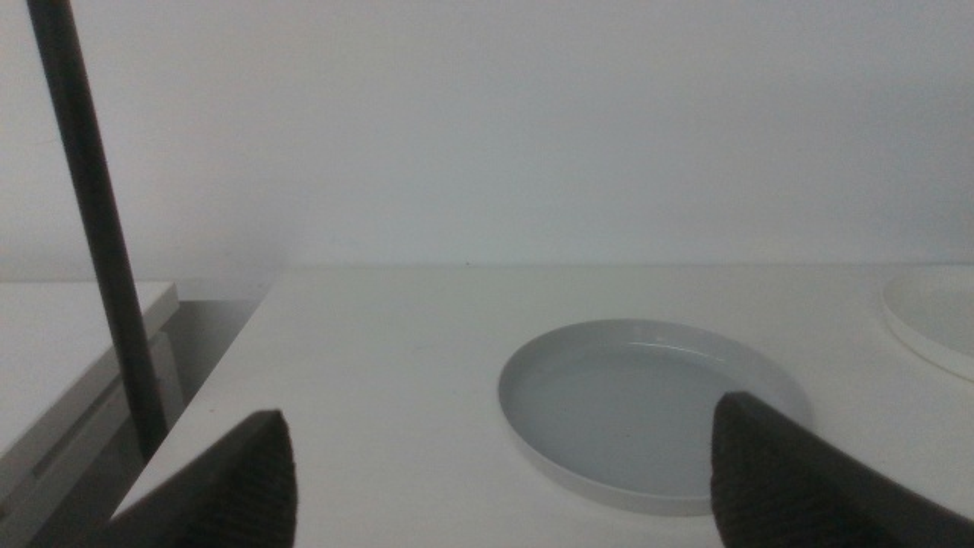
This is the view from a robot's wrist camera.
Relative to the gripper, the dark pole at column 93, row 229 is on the left.
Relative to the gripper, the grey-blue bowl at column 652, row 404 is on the right.
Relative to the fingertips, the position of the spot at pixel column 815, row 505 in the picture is lower.
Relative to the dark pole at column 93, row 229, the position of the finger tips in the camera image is lower.
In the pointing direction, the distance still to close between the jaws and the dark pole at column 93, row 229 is 0.276m.
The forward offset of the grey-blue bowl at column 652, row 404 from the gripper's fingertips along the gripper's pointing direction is 0.268m.
